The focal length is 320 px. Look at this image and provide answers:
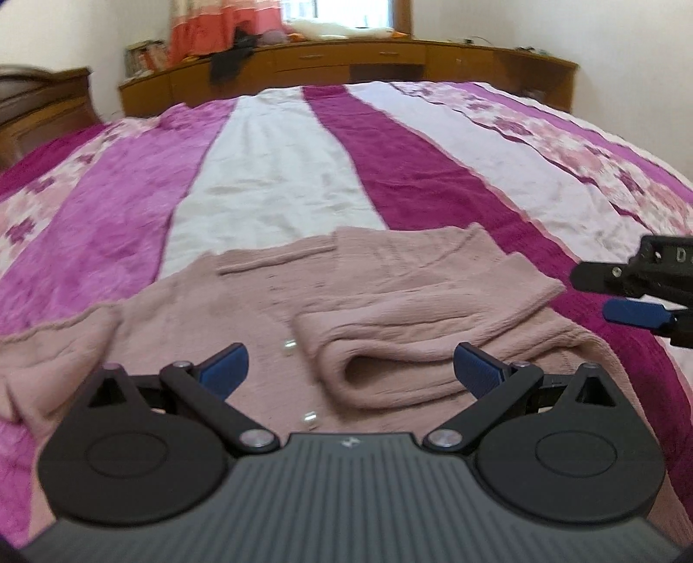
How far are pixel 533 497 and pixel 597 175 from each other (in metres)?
0.63

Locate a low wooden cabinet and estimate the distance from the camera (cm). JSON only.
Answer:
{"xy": [347, 61], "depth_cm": 195.7}

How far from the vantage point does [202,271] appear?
1.035 ft

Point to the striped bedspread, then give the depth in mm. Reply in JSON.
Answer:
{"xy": [282, 173], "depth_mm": 505}

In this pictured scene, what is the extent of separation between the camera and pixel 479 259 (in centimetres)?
31.1

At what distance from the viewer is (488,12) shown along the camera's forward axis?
6.757ft

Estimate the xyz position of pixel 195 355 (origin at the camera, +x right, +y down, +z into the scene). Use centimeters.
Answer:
(-12.5, 7.1, 23.0)

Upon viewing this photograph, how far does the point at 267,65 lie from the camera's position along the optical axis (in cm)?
184.5

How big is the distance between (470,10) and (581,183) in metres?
2.88

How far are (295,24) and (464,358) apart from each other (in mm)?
2691

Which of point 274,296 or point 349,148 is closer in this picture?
point 274,296

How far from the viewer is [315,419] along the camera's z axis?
18.3cm

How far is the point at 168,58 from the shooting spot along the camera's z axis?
5.704ft

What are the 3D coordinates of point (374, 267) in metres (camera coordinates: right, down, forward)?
(0.022, 0.001, 0.315)

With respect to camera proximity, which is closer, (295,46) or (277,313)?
(277,313)

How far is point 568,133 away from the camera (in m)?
0.67

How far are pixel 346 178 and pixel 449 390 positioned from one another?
0.37 m

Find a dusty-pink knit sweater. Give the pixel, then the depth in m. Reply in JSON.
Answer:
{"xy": [243, 312], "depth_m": 0.270}

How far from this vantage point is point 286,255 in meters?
0.33

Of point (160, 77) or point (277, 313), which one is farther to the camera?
point (160, 77)
